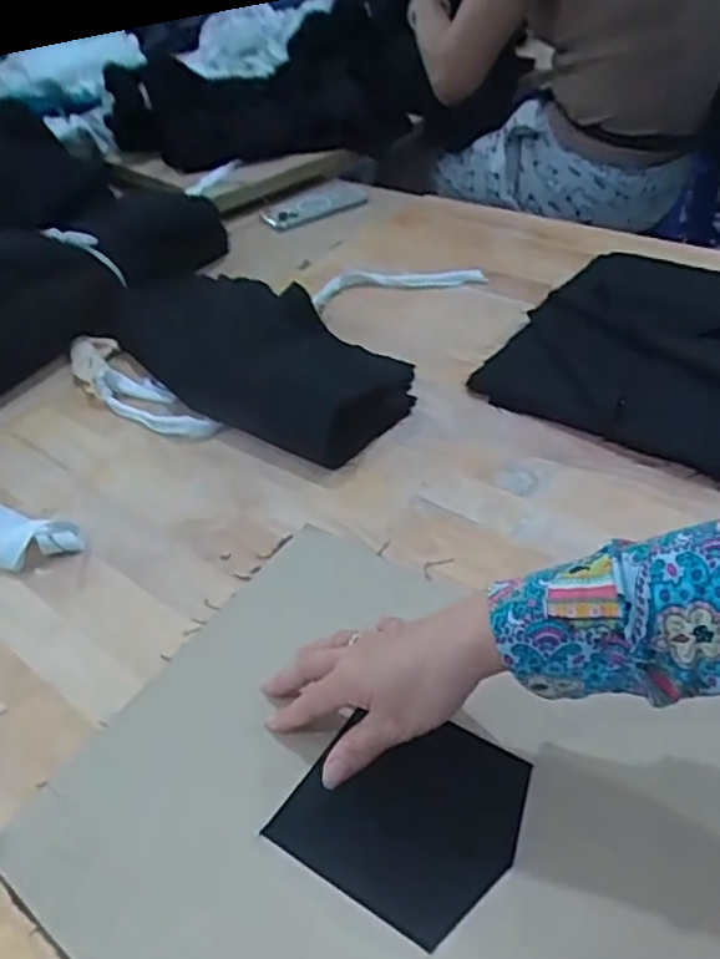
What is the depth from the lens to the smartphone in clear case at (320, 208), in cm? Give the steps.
Edge pixels: (262, 221), (365, 188)
Actual size across the line of sight ≈ 17.2 cm
Size in pixels = √((365 - 262)² + (221 - 188)²) = 108 px
Focal length ≈ 770 px
Distance from the camera = focal length × actual size / size in pixels = 770 × 17.2 / 108 = 122.6 cm
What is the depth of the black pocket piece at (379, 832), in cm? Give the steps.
Edge pixels: (325, 748), (502, 875)
Actual size across the line of sight ≈ 12.3 cm
Size in pixels = √((502 - 325)² + (875 - 748)²) = 218 px
Distance from the camera = focal length × actual size / size in pixels = 770 × 12.3 / 218 = 43.4 cm
